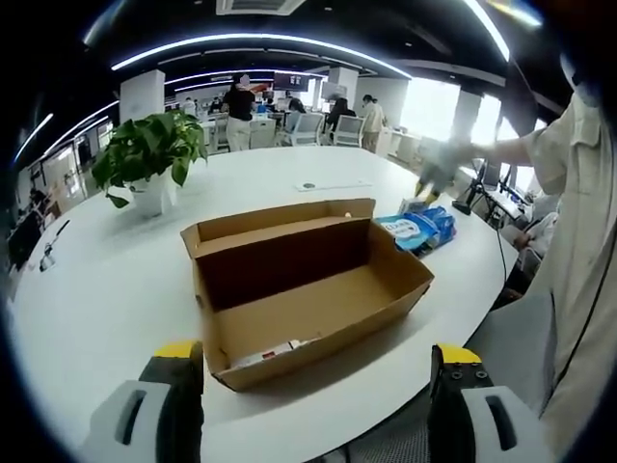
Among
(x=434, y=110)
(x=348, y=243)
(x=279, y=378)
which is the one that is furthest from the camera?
(x=434, y=110)

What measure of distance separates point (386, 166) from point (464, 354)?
107.2 centimetres

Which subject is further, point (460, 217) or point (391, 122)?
point (391, 122)

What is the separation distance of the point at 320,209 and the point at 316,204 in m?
0.017

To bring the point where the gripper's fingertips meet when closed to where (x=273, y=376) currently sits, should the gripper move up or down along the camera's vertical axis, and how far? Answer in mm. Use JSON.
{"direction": "down", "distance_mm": 97}

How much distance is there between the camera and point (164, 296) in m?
0.269

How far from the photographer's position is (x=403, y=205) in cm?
51.6

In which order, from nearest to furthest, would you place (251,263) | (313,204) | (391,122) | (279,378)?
(279,378) < (251,263) < (313,204) < (391,122)

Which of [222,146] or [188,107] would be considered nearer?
[222,146]

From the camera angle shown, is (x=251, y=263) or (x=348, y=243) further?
(x=348, y=243)

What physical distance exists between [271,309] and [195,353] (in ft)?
0.692

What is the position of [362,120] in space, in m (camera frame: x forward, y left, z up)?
(2.700, -0.701, 2.095)

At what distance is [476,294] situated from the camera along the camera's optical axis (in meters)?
0.350

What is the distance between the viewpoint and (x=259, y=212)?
404 millimetres

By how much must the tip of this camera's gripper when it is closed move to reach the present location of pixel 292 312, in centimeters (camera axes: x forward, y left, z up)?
(16.4, 3.5, -3.8)

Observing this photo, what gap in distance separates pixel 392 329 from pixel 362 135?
12.070 feet

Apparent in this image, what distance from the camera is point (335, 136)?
2.812 meters

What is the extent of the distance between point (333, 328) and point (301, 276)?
4.05 inches

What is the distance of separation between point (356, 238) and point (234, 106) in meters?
2.685

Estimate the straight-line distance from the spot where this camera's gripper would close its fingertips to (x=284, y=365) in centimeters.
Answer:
9.6

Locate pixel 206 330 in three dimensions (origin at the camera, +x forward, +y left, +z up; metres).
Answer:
(0.173, 0.112, -0.080)

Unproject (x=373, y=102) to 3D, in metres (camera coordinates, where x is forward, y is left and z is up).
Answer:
(2.677, -0.941, 2.522)

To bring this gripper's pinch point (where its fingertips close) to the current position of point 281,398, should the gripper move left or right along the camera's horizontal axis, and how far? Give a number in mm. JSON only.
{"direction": "left", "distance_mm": 40}

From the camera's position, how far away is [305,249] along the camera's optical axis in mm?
310

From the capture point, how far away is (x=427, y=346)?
260 mm

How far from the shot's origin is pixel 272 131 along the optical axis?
2.570 meters

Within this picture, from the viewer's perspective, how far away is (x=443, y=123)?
3.272 metres
